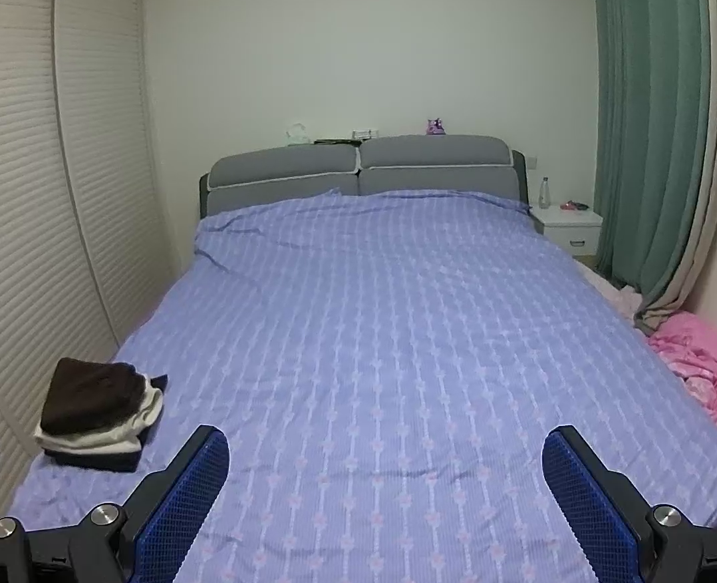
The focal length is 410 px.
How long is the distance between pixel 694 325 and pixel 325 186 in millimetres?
1942

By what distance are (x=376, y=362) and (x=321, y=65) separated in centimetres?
181.5

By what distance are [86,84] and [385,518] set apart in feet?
7.778

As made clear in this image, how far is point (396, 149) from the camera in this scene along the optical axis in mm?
2100

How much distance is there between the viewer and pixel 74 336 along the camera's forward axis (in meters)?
1.668

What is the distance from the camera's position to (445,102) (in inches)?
83.99

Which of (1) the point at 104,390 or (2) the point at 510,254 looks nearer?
(1) the point at 104,390

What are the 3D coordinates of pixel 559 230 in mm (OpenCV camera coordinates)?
(1136, -356, 2132)

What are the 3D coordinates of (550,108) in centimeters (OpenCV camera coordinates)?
(111.1, -109.7, 206.5)

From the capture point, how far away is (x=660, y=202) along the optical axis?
61.89 inches

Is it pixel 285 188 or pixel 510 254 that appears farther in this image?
pixel 285 188

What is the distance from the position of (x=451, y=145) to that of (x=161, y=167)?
1.805 meters

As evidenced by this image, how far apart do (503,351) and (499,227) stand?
36.36 inches

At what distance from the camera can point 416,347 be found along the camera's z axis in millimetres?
1094

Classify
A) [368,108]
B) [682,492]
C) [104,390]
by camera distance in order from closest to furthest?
1. [682,492]
2. [104,390]
3. [368,108]

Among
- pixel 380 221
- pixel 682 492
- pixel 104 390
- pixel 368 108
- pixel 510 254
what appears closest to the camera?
pixel 682 492

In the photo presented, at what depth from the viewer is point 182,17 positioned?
193.9 cm

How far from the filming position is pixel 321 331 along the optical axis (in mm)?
1203

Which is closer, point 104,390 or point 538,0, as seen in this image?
point 104,390

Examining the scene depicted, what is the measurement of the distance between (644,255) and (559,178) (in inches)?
29.95

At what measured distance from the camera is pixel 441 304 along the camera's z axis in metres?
1.280

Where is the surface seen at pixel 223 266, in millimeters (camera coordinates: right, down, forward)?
(-568, -107, 1662)

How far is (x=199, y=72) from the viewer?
2.106 meters
